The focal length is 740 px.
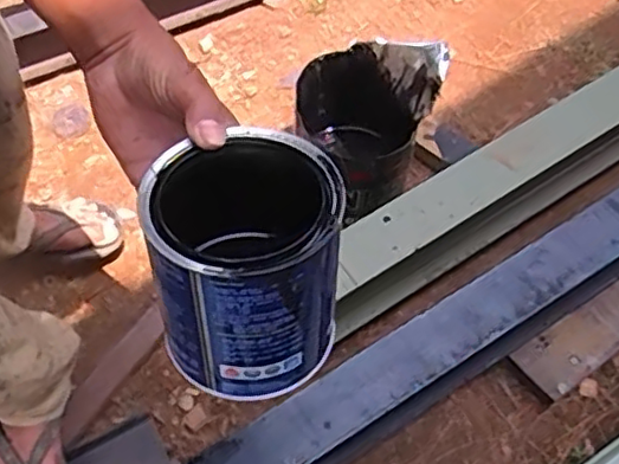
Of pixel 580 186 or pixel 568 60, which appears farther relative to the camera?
pixel 568 60

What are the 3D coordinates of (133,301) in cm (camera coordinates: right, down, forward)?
(-26.1, 10.3, 108.6)

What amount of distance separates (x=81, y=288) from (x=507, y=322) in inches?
24.29

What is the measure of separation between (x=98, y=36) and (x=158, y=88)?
0.201 feet

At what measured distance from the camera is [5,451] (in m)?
0.883

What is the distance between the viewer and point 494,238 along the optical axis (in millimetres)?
1117

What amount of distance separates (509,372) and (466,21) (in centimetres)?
71.2

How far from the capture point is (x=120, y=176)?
1208 mm

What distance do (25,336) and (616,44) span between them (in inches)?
44.72

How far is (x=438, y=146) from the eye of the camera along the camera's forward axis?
119.4cm

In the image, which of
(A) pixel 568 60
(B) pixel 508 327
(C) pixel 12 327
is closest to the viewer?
(C) pixel 12 327

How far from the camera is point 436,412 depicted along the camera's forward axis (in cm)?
102.4

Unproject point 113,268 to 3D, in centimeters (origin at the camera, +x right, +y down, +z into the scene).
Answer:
(-30.0, 5.5, 111.5)

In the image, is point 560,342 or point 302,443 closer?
point 302,443

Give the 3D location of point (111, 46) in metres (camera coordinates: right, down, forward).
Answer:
(-0.128, -0.120, 0.473)

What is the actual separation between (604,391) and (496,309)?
27.3cm

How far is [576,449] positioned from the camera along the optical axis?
1.003m

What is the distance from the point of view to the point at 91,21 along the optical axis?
18.49 inches

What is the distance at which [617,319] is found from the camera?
1.062 metres

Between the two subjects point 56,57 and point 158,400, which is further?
point 56,57

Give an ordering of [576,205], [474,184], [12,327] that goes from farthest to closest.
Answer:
[576,205], [474,184], [12,327]

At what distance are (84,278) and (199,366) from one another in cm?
72.3

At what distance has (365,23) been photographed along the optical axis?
1.413m
